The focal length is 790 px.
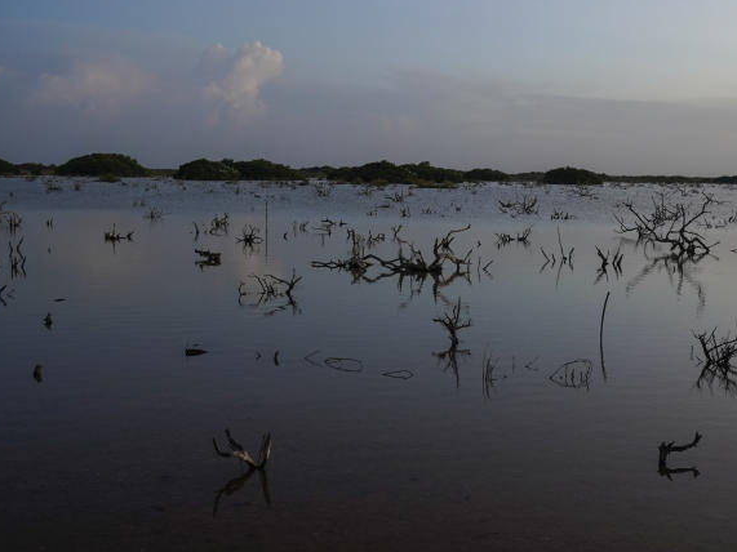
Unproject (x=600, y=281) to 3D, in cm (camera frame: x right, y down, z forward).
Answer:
(465, 12, 1573)

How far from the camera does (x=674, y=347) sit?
386 inches

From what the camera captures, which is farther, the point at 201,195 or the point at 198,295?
the point at 201,195

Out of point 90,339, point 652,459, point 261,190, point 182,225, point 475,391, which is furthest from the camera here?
point 261,190

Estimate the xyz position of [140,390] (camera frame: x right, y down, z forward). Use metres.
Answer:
(-2.16, 1.08, 7.48)

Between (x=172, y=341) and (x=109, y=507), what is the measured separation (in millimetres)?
4882

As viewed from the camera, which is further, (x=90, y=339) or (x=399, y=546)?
(x=90, y=339)

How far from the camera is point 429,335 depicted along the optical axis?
10.2 metres

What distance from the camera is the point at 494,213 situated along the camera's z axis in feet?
121

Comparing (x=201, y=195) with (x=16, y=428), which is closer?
(x=16, y=428)

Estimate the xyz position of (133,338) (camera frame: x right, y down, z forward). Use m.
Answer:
(-2.90, 0.78, 9.78)

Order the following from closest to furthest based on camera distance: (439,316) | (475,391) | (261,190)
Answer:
(475,391), (439,316), (261,190)

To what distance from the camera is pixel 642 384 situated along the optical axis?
8.03m

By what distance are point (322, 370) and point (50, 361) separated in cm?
294

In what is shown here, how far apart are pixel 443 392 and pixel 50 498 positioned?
3.77m

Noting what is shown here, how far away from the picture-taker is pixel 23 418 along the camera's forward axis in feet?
21.7

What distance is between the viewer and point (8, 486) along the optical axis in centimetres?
519

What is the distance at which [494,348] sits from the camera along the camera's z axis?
9598mm

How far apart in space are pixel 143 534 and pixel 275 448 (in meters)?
1.58

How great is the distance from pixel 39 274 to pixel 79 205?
22578 millimetres

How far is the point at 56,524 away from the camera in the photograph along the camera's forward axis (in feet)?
15.3

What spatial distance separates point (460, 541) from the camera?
4527 mm

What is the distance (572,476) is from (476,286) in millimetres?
9595
